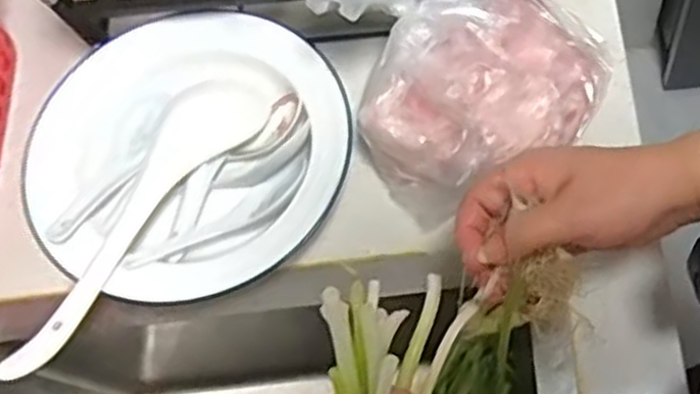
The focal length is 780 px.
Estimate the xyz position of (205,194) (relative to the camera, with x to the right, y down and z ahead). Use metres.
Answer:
(-0.086, -0.003, 0.540)

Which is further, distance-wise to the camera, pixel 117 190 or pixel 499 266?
pixel 117 190

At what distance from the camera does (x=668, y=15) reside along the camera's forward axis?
1299 mm

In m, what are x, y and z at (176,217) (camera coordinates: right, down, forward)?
(-0.103, 0.012, 0.536)

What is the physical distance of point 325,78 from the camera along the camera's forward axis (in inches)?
20.95

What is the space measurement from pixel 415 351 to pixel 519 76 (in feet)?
0.66

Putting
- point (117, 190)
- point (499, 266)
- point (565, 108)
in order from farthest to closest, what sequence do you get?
point (117, 190), point (565, 108), point (499, 266)

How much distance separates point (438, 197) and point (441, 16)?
0.11 meters

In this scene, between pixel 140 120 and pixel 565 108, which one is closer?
pixel 565 108

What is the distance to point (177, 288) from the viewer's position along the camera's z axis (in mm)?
511

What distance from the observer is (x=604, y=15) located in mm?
558

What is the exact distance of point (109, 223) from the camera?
1.766ft

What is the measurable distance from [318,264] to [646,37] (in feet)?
3.39

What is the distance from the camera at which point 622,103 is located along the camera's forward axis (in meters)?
0.53

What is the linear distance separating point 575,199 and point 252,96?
266 mm

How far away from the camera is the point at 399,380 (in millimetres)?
385

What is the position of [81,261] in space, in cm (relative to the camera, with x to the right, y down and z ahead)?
(-15.5, 3.8, 53.3)

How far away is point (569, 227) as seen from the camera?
370 mm

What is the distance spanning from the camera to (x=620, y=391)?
47.7cm

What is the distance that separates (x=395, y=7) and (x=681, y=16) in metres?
0.99

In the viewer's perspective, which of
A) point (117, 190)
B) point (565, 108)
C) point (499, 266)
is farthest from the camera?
point (117, 190)

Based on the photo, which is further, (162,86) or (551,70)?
(162,86)
